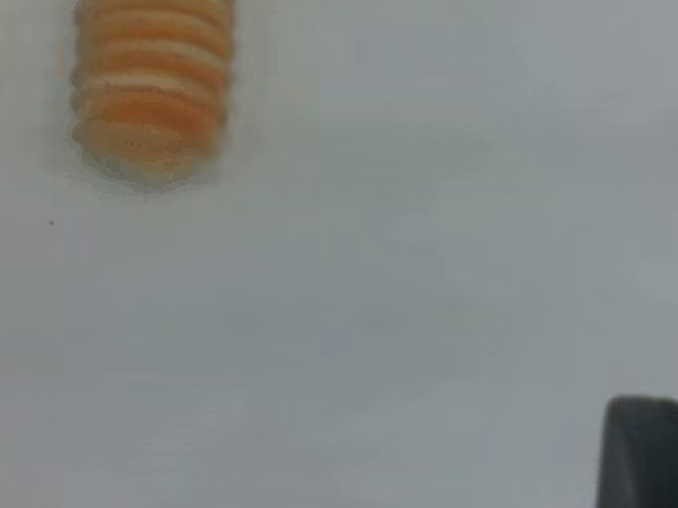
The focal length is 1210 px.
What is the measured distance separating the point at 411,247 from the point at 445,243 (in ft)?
0.045

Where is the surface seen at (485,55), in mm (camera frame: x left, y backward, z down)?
(-64, -526, -87)

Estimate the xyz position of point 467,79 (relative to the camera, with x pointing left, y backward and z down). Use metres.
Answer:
(-0.055, -0.520, -0.075)

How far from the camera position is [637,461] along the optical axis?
0.365 feet

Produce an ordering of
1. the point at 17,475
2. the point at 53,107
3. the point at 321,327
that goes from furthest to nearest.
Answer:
the point at 53,107 > the point at 321,327 > the point at 17,475

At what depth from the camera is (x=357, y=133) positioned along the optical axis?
1.652 ft

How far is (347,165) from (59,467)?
164 millimetres

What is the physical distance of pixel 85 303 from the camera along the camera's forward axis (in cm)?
45.8

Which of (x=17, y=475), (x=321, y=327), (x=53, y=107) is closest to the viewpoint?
(x=17, y=475)

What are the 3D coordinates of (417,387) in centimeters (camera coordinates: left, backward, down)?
(-2.9, -45.4, 4.9)

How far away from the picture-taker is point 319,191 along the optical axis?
0.489 metres

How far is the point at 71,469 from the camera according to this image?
0.430 m

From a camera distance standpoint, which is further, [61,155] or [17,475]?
[61,155]

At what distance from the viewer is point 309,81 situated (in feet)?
1.684

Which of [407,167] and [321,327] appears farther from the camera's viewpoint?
[407,167]

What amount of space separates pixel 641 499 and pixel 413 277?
0.370m

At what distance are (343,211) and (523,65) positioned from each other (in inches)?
4.30

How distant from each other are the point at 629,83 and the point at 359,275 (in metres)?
0.152

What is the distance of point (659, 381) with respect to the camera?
0.463 meters

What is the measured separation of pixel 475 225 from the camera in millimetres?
487

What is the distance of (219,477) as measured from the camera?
43.3cm

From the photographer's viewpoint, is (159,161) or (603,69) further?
(603,69)

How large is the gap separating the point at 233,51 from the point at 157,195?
0.077 metres
